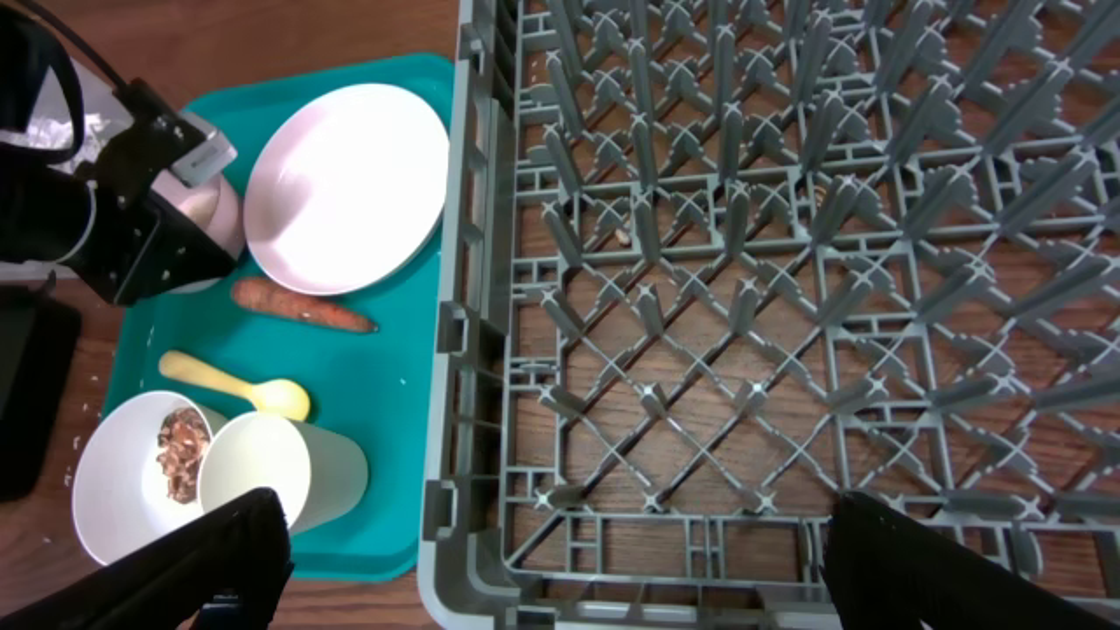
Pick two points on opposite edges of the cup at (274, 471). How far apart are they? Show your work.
Physical size: about 9.7 cm
Endpoints: (207, 455), (362, 493)
Size in the image = sqrt((362 - 207)^2 + (493 - 455)^2) = 160 px
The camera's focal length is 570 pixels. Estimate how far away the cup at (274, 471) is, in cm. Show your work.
Distance = focal length * physical size / size in the image = 570 * 9.7 / 160 = 34.6 cm
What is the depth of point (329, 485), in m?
0.344
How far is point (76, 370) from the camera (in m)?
0.498
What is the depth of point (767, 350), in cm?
35.2
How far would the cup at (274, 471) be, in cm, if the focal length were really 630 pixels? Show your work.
Distance = focal length * physical size / size in the image = 630 * 9.7 / 160 = 38.2 cm
